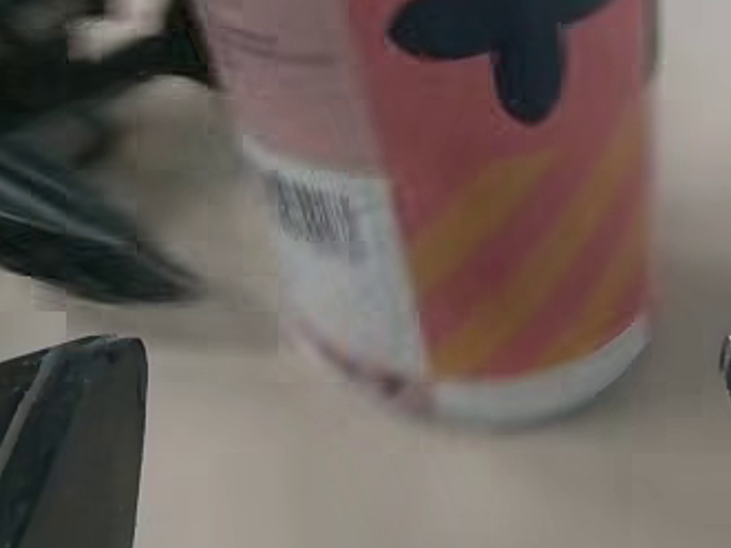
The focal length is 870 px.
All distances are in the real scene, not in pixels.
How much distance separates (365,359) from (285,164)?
3.9 cm

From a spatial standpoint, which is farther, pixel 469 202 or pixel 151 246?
pixel 151 246

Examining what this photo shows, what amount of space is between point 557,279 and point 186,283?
0.078m

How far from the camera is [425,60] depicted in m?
0.110

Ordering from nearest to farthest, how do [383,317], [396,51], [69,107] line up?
[396,51] → [383,317] → [69,107]

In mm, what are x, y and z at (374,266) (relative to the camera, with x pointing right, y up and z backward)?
(1, 1, -135)

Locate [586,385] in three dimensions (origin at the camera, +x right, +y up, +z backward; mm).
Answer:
(37, -19, -144)

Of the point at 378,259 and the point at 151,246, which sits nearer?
the point at 378,259

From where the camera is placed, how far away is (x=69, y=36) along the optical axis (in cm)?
22.3

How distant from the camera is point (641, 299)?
0.484 ft

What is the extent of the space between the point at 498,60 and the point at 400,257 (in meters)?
0.035

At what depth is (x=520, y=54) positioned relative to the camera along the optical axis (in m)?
0.111

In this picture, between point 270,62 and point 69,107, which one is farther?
point 69,107

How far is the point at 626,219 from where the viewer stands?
13.5cm

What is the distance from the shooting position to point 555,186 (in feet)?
0.407

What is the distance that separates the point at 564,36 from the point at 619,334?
0.182ft

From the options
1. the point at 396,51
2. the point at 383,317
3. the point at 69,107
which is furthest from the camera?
the point at 69,107

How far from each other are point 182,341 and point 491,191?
0.073 meters

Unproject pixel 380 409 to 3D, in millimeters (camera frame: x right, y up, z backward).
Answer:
(3, -23, -148)

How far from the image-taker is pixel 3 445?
0.222 ft

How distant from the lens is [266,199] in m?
0.143

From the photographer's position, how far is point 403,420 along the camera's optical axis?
145mm
